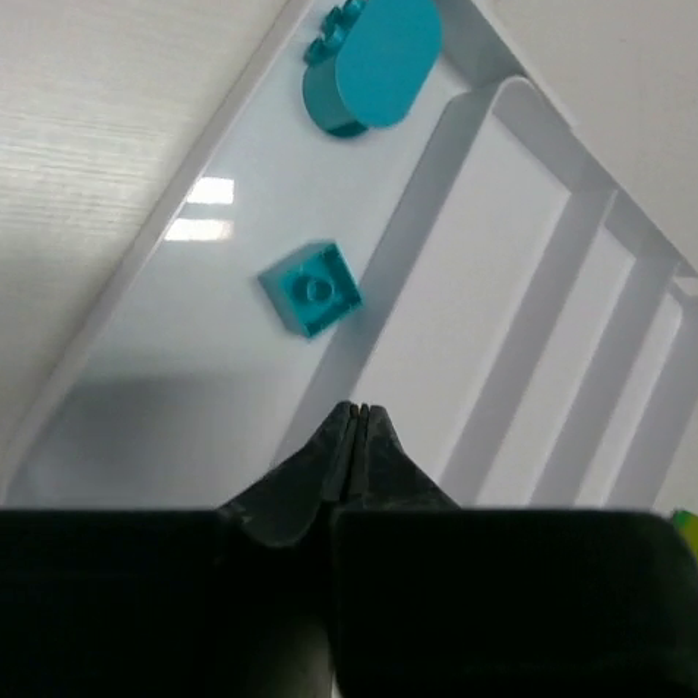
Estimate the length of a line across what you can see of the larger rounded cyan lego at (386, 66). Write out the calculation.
True size ≈ 5.2 cm
Edge pixels: (308, 66), (432, 66)
Apparent size = 432 − 308 = 124 px
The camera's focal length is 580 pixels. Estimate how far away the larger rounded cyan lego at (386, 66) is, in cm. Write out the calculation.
Distance = focal length × true size / apparent size = 580 × 5.2 / 124 = 24.3 cm
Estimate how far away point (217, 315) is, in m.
0.24
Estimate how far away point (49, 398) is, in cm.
21.3
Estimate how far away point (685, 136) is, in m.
0.39
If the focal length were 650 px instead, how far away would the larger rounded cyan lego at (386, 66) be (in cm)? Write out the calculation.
Distance = focal length × true size / apparent size = 650 × 5.2 / 124 = 27.3 cm
